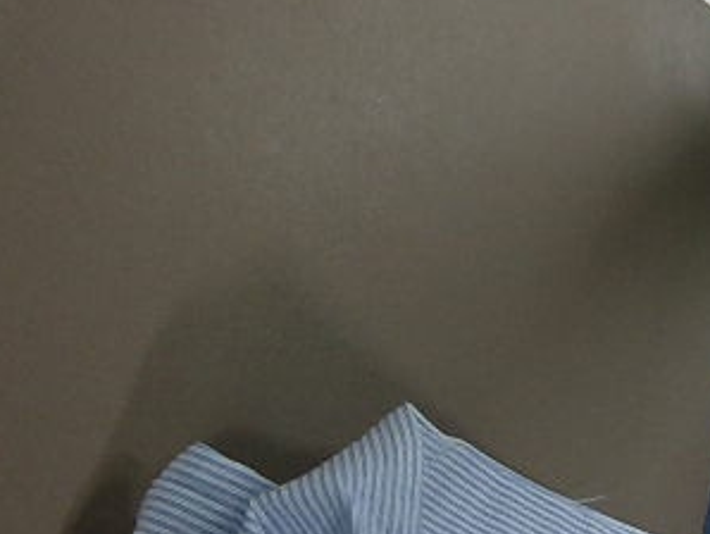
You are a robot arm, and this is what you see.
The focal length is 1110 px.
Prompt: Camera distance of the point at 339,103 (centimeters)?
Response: 33.8

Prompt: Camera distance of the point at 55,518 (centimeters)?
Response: 27.8

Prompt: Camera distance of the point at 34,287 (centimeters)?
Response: 28.1

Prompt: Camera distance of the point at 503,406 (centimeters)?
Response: 36.0

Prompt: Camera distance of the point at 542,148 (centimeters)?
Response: 38.2

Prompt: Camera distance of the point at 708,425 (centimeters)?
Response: 41.4

